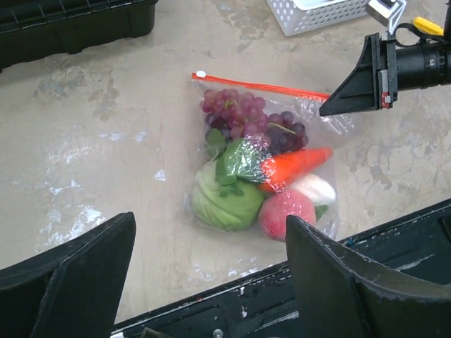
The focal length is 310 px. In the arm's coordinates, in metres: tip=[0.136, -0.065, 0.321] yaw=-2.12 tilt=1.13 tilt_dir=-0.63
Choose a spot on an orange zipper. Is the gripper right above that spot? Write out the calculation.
Orange zipper: pixel (297, 93)
Going straight down, the gripper lands at: (179, 244)
Error right in the picture ≈ 0.172 m
Error up in the picture ≈ 0.233 m
Picture right, in the arm's axes = (cos(yaw), sin(yaw)) = (cos(-2.12), sin(-2.12)) = (-0.522, -0.853)
Picture up, in the arm's axes = (-sin(yaw), cos(yaw)) = (0.853, -0.522)
Move = error right × picture right + error up × picture up = 0.172 × (-0.522, -0.853) + 0.233 × (0.853, -0.522) = (0.109, -0.268) m
New position = tip + move = (0.136, -0.065) + (0.109, -0.268) = (0.245, -0.333) m
Distance to move = √(0.109² + (-0.268)²) = 0.289 m
Lined up (within 0.02 m)? 0.289 ≥ 0.02, so no
